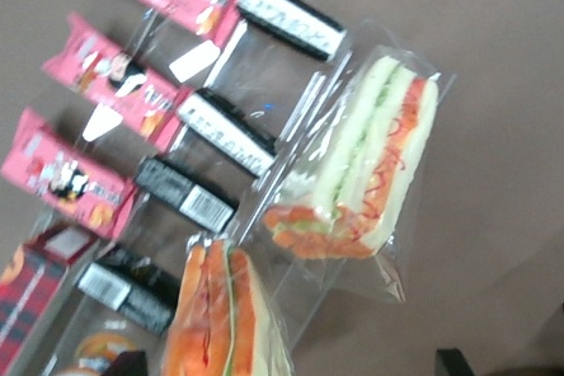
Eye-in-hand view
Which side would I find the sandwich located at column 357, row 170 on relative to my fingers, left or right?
right
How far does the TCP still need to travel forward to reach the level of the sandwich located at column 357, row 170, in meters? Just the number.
0.111
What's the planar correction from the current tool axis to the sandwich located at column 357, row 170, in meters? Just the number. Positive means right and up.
[0.025, 0.048]
